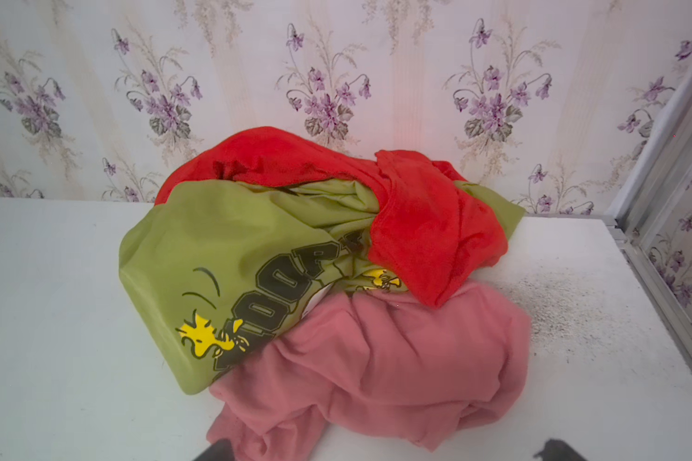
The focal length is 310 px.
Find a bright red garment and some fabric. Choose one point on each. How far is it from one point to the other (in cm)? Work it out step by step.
Bright red garment: pixel (437, 233), depth: about 29.7 cm
Fabric: pixel (228, 256), depth: about 21.7 cm
Offset in the image plane: about 15.9 cm
Depth offset = 29.7 - 21.7 = 8.0 cm
Total distance = sqrt(offset in the image plane^2 + depth offset^2) = sqrt(15.9^2 + 8.0^2) = 17.8 cm
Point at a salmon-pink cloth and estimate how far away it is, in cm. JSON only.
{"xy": [390, 367], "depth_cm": 25.5}
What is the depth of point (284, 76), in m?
0.405
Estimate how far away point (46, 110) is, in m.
0.464
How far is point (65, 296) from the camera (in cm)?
36.4
